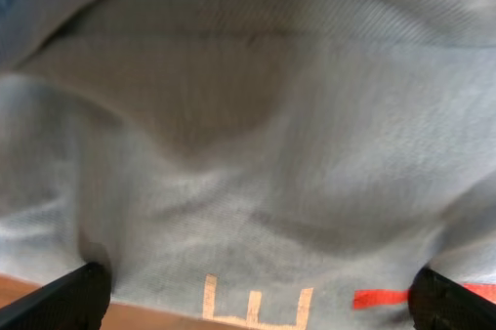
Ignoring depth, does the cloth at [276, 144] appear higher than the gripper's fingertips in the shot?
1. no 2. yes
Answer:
2
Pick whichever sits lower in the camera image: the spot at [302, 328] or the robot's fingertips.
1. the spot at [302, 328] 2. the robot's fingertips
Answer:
1
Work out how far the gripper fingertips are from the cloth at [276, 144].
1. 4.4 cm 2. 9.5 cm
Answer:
1
